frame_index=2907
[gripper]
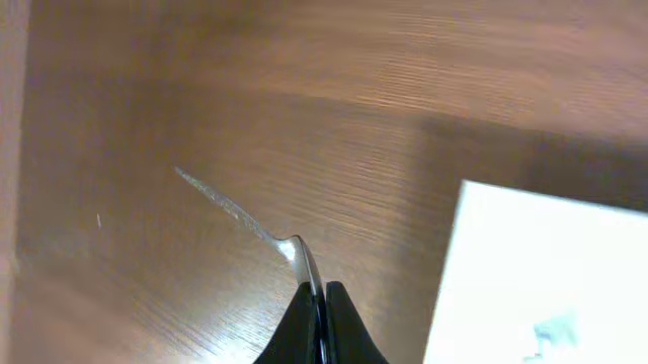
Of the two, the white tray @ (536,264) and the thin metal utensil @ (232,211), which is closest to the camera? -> The white tray
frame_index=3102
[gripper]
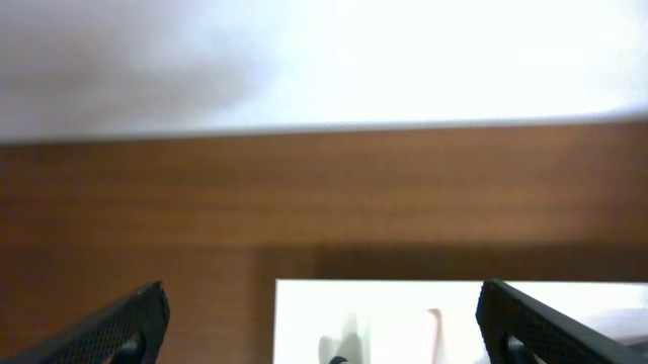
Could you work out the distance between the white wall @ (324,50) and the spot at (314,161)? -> Approx. 0.168 m
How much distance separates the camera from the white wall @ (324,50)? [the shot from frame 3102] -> Approx. 0.306 m
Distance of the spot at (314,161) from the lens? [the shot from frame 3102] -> Approx. 0.444 m
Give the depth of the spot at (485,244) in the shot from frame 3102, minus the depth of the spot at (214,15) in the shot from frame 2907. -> 0.061 m
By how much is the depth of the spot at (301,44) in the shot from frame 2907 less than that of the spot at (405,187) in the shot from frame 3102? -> 0.135 m
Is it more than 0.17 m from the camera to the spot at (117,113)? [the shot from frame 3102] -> Yes
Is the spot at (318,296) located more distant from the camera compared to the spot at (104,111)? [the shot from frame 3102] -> No
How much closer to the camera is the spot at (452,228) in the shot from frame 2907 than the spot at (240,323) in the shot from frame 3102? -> 0.142 m
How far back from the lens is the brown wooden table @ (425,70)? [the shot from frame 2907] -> Approx. 0.245 m
